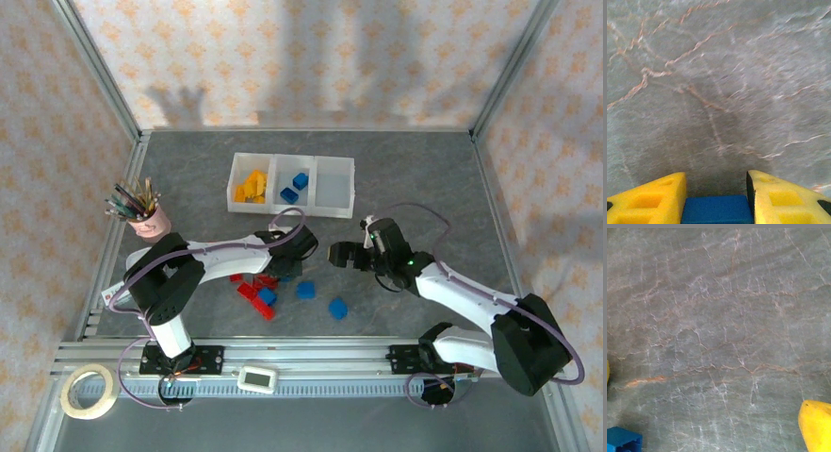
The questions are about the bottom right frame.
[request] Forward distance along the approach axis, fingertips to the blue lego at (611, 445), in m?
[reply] Still 0.043 m.
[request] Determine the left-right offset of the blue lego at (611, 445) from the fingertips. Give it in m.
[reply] 0.070 m to the left, more or less.
